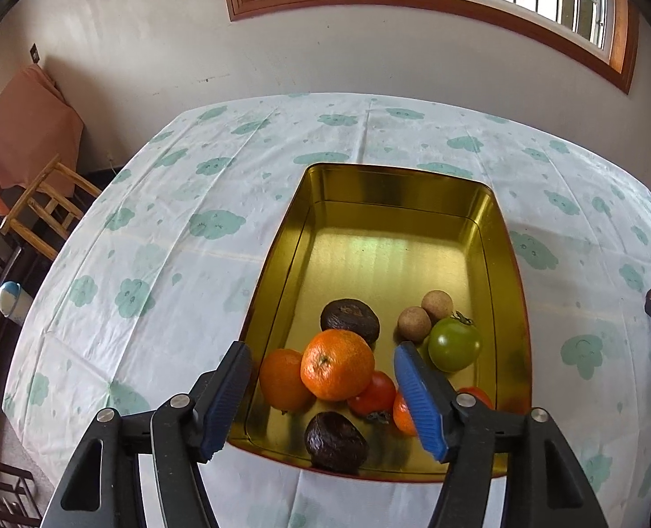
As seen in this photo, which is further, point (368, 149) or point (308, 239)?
point (368, 149)

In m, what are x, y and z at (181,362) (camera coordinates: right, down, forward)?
(-0.117, 0.079, 0.189)

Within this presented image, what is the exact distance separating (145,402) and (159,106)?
1.482 meters

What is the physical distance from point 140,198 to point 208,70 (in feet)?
3.122

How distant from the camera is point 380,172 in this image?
0.778 feet

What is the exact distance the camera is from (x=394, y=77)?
2.547 feet

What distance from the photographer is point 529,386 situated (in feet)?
0.374

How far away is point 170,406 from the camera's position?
65mm

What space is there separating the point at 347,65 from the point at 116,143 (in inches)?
61.77

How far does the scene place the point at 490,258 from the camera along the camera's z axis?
0.214 metres

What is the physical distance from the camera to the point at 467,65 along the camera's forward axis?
649 mm

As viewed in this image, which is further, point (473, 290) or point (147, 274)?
point (147, 274)

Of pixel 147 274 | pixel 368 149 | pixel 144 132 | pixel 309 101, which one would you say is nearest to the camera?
pixel 147 274

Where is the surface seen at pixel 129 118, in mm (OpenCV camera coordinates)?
(-1145, -880, 1139)

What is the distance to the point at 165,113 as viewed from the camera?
109.5cm

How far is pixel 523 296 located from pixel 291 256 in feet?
0.599

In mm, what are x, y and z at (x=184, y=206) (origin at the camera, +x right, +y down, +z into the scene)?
(-174, -74, 305)

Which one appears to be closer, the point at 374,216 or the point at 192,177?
the point at 374,216

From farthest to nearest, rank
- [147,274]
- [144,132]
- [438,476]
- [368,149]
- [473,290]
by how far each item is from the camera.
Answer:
[144,132]
[368,149]
[147,274]
[473,290]
[438,476]

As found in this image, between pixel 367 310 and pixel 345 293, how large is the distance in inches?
1.46

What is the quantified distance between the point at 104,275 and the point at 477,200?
0.418 m

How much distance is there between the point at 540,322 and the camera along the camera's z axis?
18.3cm

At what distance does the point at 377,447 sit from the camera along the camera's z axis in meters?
0.146
